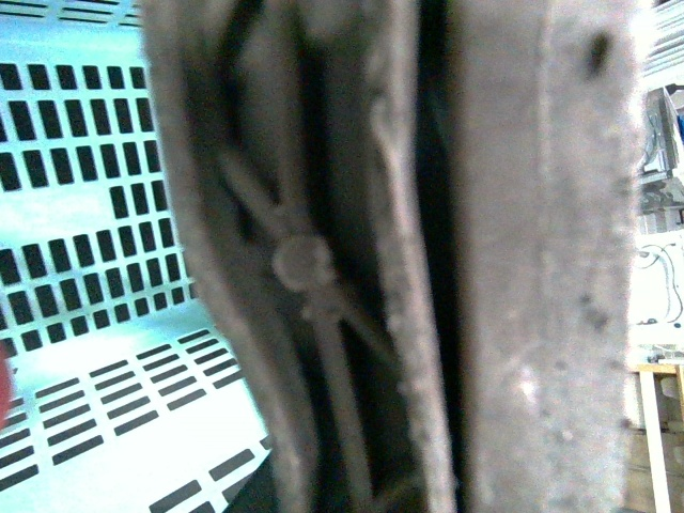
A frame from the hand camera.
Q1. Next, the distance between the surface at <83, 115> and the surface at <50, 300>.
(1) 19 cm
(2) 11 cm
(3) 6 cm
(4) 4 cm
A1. (2)

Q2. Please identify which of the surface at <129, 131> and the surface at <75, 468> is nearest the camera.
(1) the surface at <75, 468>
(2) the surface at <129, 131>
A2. (1)

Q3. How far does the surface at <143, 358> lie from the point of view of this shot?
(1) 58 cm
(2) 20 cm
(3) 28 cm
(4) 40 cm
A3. (3)

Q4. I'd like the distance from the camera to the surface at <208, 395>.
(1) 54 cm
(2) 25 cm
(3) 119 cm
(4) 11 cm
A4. (2)

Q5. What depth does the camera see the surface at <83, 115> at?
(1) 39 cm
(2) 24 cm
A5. (2)

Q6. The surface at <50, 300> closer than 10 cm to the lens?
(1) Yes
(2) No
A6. (2)

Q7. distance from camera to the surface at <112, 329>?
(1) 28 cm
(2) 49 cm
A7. (1)

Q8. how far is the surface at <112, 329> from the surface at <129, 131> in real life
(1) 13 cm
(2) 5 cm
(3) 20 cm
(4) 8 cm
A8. (1)

